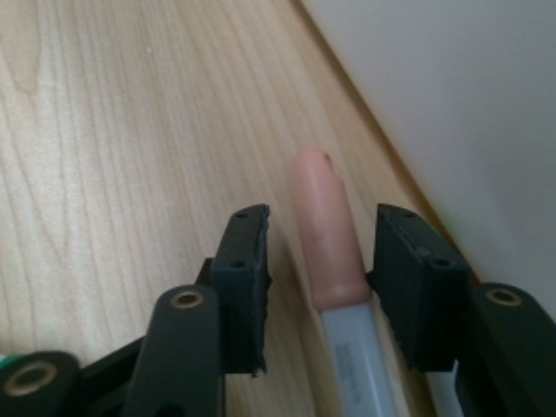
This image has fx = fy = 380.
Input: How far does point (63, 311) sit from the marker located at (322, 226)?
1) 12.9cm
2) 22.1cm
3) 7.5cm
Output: 3)
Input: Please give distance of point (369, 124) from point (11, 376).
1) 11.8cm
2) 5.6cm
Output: 1)
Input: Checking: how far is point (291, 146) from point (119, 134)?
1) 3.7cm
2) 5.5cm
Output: 2)
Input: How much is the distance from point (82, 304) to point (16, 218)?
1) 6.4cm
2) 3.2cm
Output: 2)
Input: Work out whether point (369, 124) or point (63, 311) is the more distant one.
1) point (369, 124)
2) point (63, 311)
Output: 1)
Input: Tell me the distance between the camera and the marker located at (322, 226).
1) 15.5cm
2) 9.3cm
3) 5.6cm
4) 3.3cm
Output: 2)
